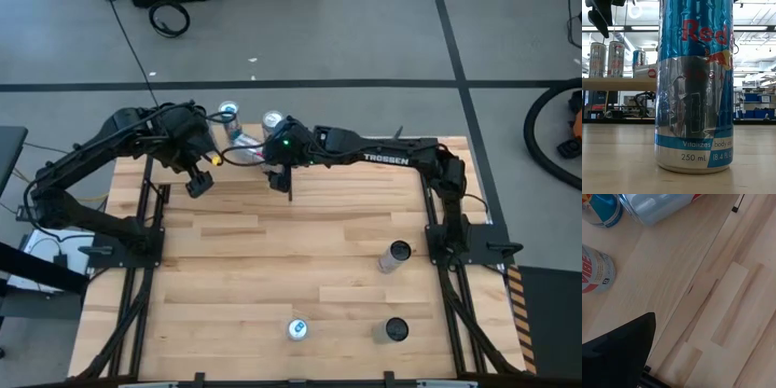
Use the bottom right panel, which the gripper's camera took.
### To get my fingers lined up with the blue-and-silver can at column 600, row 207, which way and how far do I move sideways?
left 128 millimeters

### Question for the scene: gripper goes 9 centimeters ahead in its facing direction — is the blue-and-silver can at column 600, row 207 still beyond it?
yep

